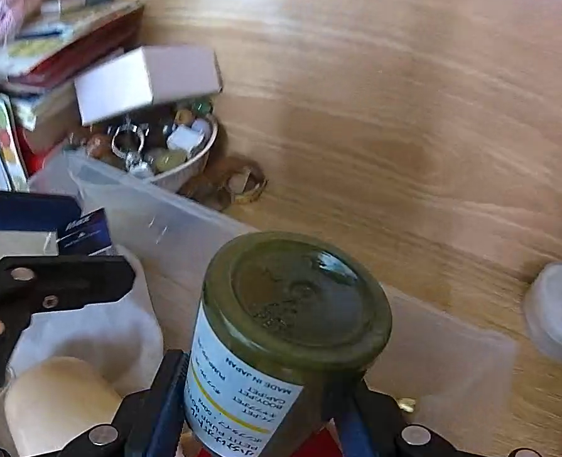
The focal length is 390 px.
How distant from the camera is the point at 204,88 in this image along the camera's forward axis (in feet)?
0.814

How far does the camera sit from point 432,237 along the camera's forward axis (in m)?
0.269

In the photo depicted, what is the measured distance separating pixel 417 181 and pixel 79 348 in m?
0.226

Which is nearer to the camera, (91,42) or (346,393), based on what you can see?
(346,393)

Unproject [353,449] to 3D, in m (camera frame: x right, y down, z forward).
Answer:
(0.018, 0.050, 0.078)

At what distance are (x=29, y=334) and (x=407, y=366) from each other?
18.3 cm

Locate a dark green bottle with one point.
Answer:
(294,334)

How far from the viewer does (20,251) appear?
0.188 meters

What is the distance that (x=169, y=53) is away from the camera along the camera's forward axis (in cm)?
21.3

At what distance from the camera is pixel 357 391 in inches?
3.51

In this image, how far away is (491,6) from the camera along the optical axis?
6.27 inches

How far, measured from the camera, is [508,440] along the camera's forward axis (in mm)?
167

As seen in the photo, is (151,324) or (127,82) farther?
(127,82)

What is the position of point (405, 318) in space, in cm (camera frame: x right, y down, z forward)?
(5.1, 3.5, 14.7)

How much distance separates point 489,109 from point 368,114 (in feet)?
0.252

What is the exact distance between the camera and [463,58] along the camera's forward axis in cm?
18.7

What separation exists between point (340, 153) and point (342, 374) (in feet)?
0.673

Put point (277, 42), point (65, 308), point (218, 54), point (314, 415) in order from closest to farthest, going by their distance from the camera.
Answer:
point (314, 415) < point (65, 308) < point (277, 42) < point (218, 54)
